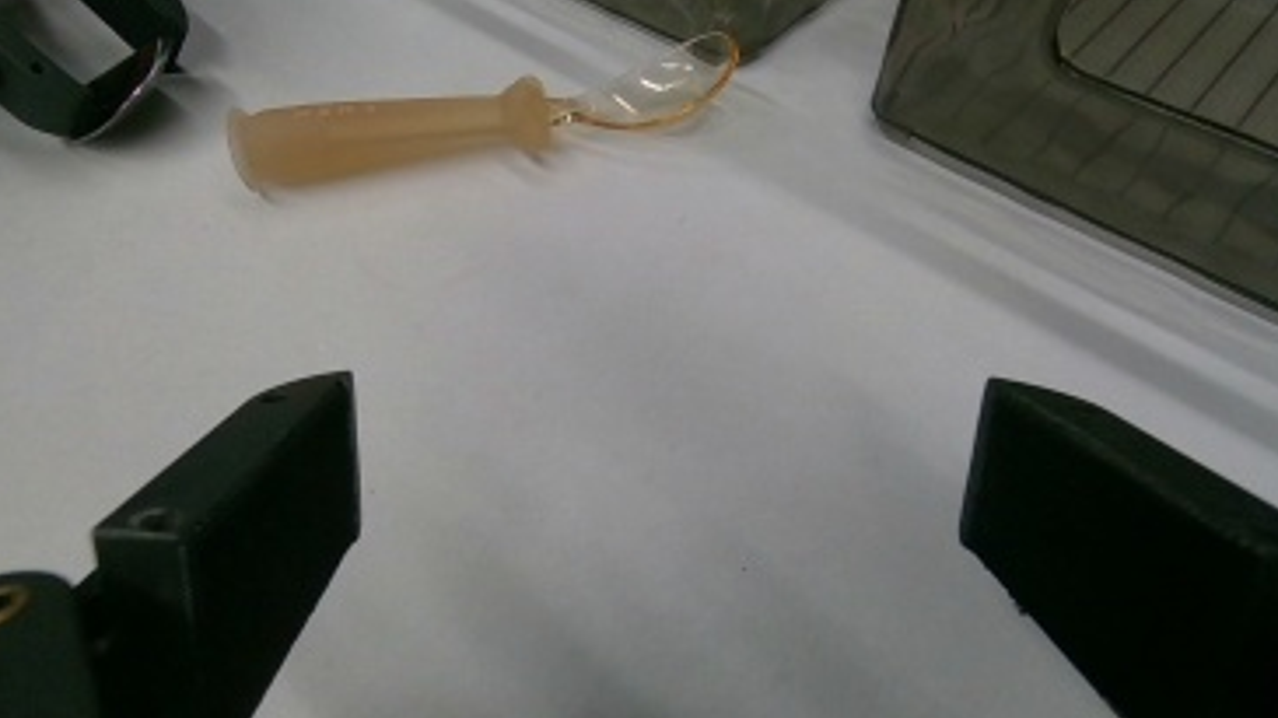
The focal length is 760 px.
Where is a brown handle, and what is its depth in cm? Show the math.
Location: (299, 145)
Opposite edges: (234, 153), (547, 115)
Size in pixels = sqrt((547 - 234)^2 + (153 - 115)^2) = 315 px
Actual size: about 7.8 cm
Depth = focal length * actual size / size in pixels = 760 * 7.8 / 315 = 18.8 cm
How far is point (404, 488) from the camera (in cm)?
14.4
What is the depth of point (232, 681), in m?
0.064
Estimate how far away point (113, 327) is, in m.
0.175
